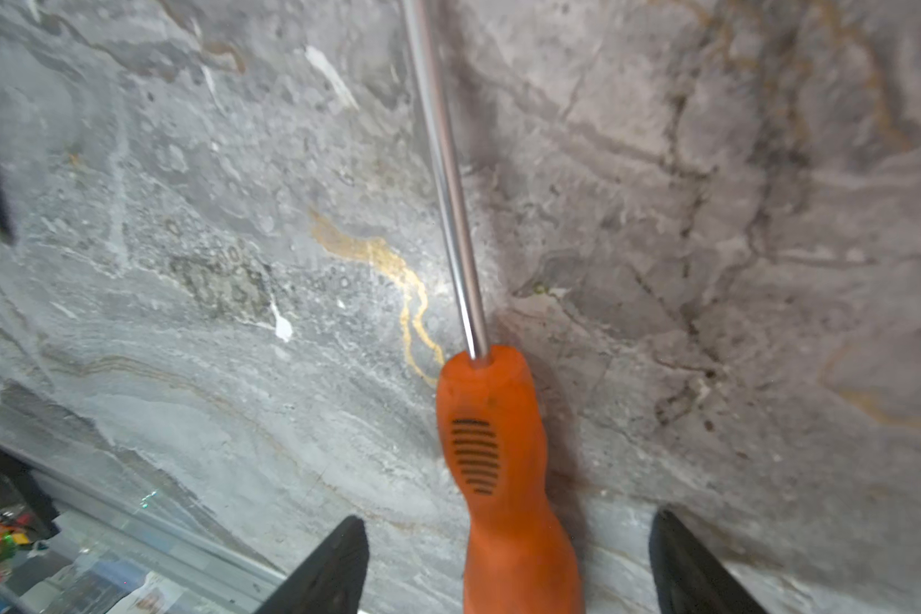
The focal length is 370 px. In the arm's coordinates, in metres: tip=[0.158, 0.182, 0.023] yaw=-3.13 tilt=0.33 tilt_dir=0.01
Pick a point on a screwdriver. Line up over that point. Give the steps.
Screwdriver: at (523, 600)
Spot straight below the gripper: (519, 491)
Offset right in the picture ≈ 0.009 m
Offset up in the picture ≈ -0.003 m
Picture right, in the arm's axes = (cos(yaw), sin(yaw)) = (cos(-3.13), sin(-3.13)) = (-1.000, -0.012)
Picture up, in the arm's axes = (-sin(yaw), cos(yaw)) = (0.012, -1.000)
Move = offset right × picture right + offset up × picture up = 0.009 × (-1.000, -0.012) + (-0.003) × (0.012, -1.000) = (-0.009, 0.003) m
Target = tip + move = (0.158, 0.182) + (-0.009, 0.003) = (0.149, 0.185) m
Length of the move = √((-0.009)² + 0.003²) = 0.009 m
Lined up before the move (within 0.02 m)? 0.009 < 0.02, so yes
